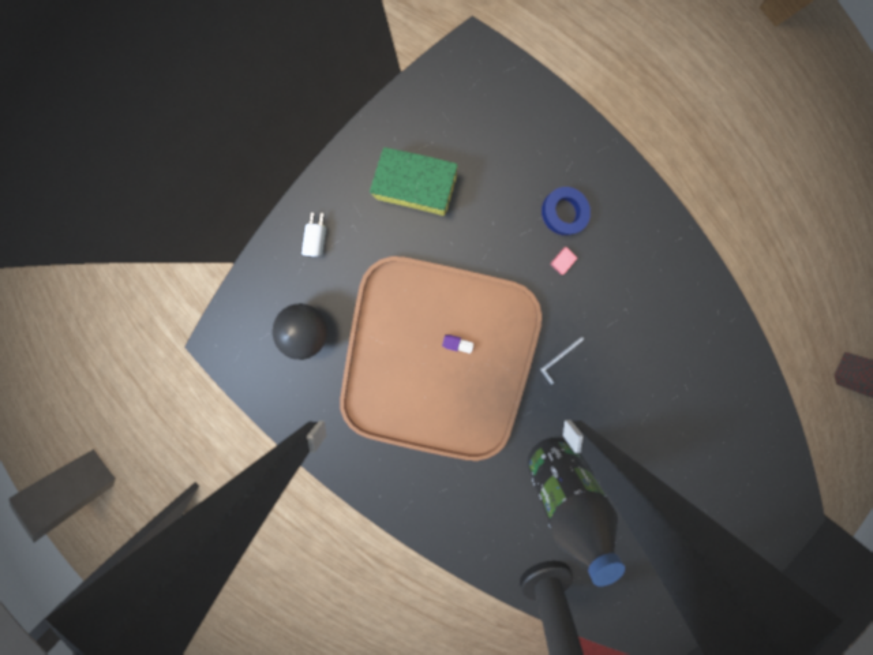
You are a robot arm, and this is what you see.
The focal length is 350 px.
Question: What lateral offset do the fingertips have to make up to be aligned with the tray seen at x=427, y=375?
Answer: Probably 2.0 cm to the left.

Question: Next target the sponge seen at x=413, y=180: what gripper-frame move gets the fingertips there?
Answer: To get to the sponge seen at x=413, y=180: 3.3 cm to the left, 16.6 cm up and 25.0 cm forward.

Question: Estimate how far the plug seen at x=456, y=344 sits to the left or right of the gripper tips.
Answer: Should be 1.3 cm to the right.

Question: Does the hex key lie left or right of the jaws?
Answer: Should be right.

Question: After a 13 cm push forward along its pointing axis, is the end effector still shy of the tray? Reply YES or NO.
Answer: YES

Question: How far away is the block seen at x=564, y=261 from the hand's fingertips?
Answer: Around 31.8 cm, I'd say.

